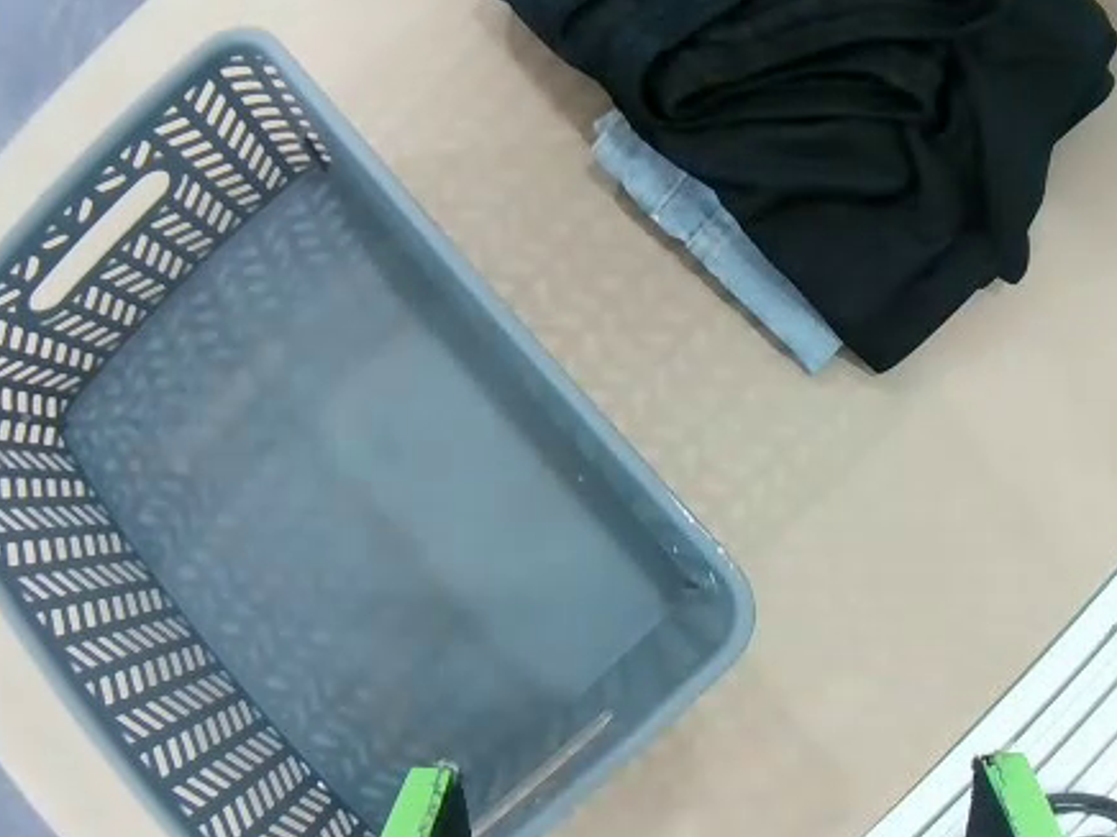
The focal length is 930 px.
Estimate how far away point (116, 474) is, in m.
0.40
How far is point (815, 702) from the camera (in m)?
0.43
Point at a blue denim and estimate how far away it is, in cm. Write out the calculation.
Position in the image: (675, 198)
Endpoints: (598, 121), (831, 355)
Apparent span = √((831 - 598)² + (355 - 121)²) = 330 px
True span ≈ 15.5 cm
Depth = focal length · true span / apparent span = 930 · 15.5 / 330 = 43.7 cm
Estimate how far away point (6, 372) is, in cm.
33.7
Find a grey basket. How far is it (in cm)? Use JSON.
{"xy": [303, 518], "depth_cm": 41.0}
